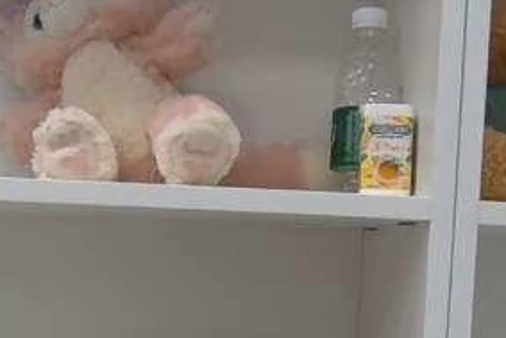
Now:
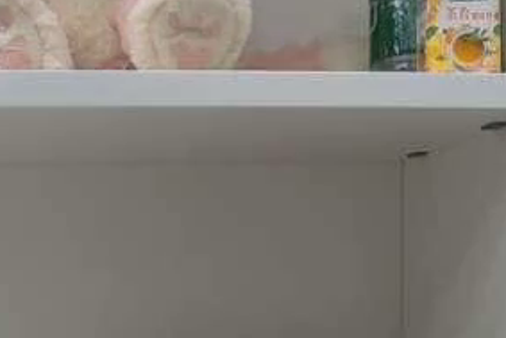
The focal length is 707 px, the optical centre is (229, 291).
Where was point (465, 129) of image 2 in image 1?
[388, 224]
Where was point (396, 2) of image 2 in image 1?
[347, 127]
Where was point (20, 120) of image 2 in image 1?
[81, 207]
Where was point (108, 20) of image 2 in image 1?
[143, 131]
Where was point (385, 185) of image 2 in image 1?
[348, 247]
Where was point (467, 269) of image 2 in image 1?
[390, 319]
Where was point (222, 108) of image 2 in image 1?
[213, 210]
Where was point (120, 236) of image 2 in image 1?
[144, 276]
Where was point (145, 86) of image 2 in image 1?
[164, 195]
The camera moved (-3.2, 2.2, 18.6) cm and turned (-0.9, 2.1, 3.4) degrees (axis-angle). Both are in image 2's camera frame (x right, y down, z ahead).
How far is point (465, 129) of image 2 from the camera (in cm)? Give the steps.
Same point in image 1: (388, 224)
Lens distortion: small
Corrected for the turn = (388, 224) rotated by (0.9, -2.1, -3.4) degrees = (357, 205)
Parallax in x = 357 - 465 = -108 px
Pixels from centre = 357 - 229 = 128 px
Depth = (focal length × move right - pixels from centre × move ahead) / parallax = (707 × (-3.2) - 128 × 18.6) / (-108) = (-2262.4 - 2380.8) / (-108) = -4643.2 / (-108) = 43.0 cm
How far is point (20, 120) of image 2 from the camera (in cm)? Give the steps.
Same point in image 1: (81, 207)
Lens distortion: small
Corrected for the turn = (81, 207) rotated by (0.9, -2.1, -3.4) degrees = (48, 205)
Parallax in y = 205 - 120 = 85 px
Pixels from centre = 205 - 291 = -86 px
Depth = (focal length × move down - pixels from centre × move ahead) / parallax = (707 × 2.2 - (-86) × 18.6) / 85 = (1555.4 - (-1599.6)) / 85 = 3155 / 85 = 37.1 cm
